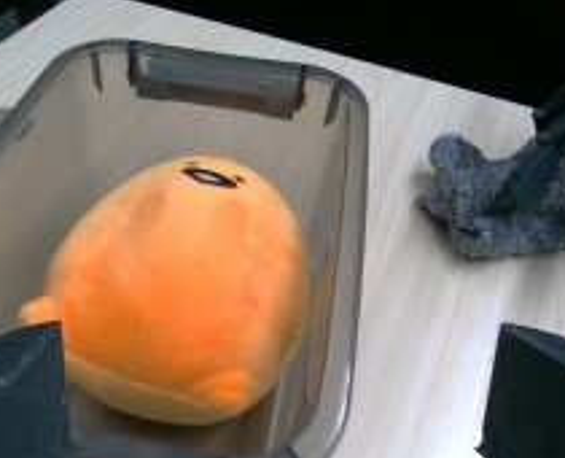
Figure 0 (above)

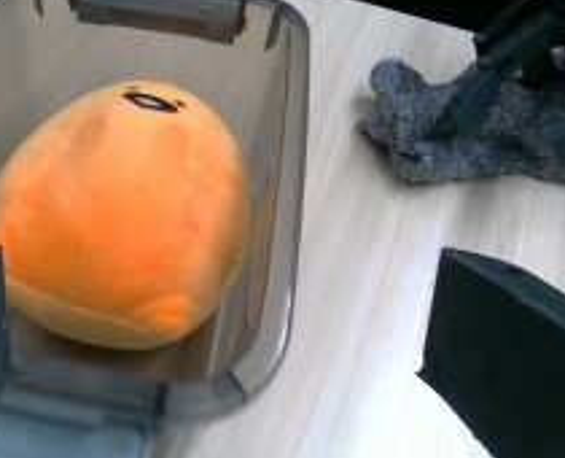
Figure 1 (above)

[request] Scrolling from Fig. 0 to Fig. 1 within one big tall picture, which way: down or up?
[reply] down
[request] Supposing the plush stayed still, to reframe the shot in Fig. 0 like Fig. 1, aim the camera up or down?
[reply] down
